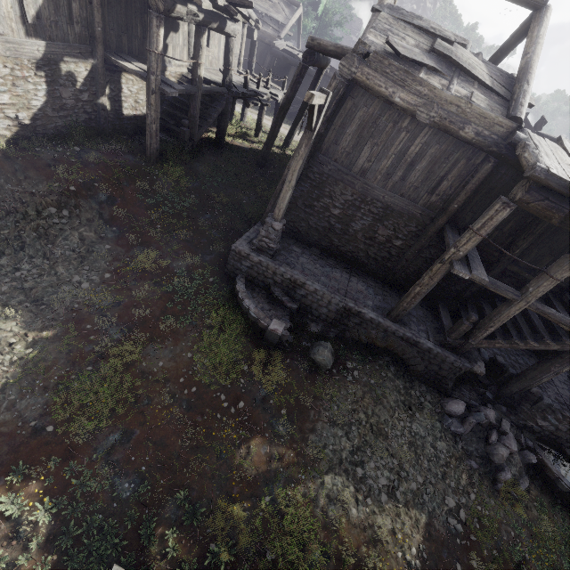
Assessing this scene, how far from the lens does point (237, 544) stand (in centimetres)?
566

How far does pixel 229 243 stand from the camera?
10711mm

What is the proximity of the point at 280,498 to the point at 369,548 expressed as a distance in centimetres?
235

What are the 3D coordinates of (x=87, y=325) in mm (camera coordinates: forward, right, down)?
(7297, -5051, 1038)

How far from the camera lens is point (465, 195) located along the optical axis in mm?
8688

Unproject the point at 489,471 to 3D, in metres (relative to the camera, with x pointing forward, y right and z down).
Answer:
(8.33, 5.97, 5.45)

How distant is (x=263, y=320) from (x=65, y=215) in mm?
6707

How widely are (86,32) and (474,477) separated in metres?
17.7

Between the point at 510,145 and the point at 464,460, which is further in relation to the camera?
the point at 464,460

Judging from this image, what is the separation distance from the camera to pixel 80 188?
29.1 ft

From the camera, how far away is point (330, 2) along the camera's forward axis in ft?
114

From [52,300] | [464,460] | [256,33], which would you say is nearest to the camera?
[52,300]

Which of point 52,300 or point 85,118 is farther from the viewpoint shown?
point 85,118

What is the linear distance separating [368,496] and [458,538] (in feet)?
8.26

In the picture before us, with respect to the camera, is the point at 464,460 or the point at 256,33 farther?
the point at 256,33

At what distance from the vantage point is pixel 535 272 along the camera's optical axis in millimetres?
9414

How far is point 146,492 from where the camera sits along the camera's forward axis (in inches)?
226

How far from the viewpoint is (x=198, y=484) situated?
6090 millimetres

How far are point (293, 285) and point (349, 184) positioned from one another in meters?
3.83

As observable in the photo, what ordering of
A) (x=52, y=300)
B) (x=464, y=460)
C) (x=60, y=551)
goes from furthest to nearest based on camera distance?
(x=464, y=460)
(x=52, y=300)
(x=60, y=551)

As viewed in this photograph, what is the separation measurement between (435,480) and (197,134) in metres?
15.0

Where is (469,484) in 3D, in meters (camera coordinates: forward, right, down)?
(7.99, 5.18, 5.60)

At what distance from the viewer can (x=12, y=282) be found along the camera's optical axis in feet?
24.1
